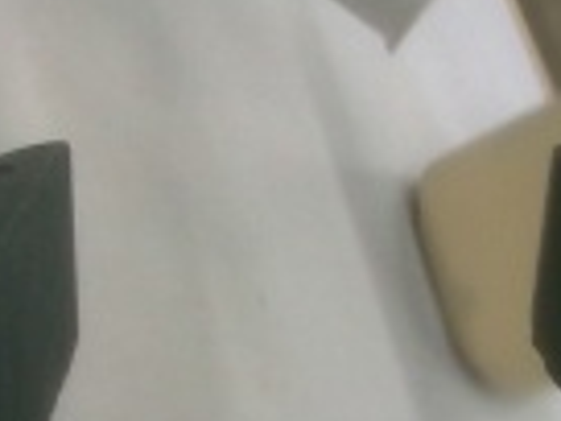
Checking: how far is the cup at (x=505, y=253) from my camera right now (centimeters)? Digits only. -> 28.7
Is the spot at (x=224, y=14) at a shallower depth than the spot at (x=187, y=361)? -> no
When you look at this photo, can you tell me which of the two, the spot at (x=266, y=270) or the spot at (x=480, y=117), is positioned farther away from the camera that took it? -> spot at (x=480, y=117)
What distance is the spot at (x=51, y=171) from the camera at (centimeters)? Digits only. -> 8.8
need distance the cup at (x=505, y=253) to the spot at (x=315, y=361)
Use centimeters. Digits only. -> 8.0
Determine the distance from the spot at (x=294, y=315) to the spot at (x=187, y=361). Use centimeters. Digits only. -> 4.6
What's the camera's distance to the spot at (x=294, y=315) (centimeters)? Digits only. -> 24.3
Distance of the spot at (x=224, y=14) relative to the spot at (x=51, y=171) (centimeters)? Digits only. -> 19.4
